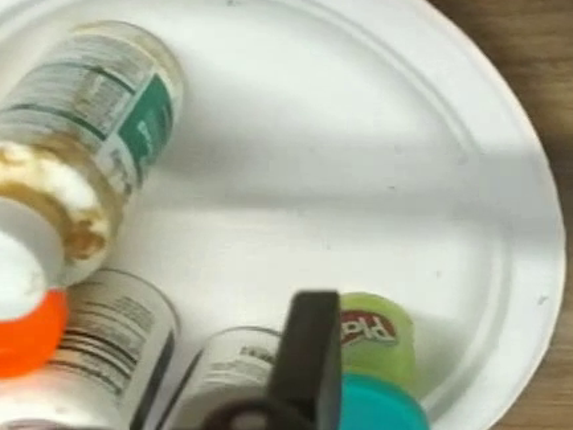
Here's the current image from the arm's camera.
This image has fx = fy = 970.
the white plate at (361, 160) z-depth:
300 mm
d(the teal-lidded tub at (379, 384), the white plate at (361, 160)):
68 mm
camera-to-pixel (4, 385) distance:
298 mm
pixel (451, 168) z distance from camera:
291 mm
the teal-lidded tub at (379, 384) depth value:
284 mm
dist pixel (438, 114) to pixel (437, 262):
60 mm
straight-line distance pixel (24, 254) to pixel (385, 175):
123 mm
